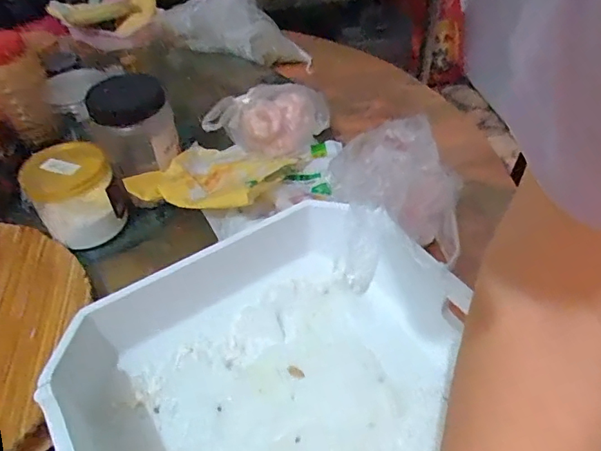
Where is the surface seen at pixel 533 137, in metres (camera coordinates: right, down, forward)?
(0.102, -0.038, 0.217)

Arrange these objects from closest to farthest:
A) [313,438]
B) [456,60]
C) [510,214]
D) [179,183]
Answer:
[510,214]
[313,438]
[179,183]
[456,60]

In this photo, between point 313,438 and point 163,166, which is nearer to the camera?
point 313,438

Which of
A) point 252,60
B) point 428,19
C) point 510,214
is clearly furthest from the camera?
point 428,19

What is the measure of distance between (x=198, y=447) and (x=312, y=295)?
197 mm

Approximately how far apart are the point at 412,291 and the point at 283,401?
0.170m

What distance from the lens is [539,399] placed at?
0.800ft

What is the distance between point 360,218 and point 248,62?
0.562 m

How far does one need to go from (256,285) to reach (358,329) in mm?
123

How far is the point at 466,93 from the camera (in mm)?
2154

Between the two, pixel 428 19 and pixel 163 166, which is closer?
pixel 163 166

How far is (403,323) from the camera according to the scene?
21.27 inches

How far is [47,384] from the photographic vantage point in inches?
15.06

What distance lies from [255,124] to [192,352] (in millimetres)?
304

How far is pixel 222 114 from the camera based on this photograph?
66.9 cm

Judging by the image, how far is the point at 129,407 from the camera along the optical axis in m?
0.481

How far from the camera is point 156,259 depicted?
0.675m

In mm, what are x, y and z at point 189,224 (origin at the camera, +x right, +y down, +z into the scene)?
(-151, -1, 676)

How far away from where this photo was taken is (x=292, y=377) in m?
0.503

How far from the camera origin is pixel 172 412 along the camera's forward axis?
1.563 ft

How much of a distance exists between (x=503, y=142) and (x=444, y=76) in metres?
0.427

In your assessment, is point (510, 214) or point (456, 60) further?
point (456, 60)

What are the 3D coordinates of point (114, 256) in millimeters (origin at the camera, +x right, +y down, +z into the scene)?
(-241, 41, 644)
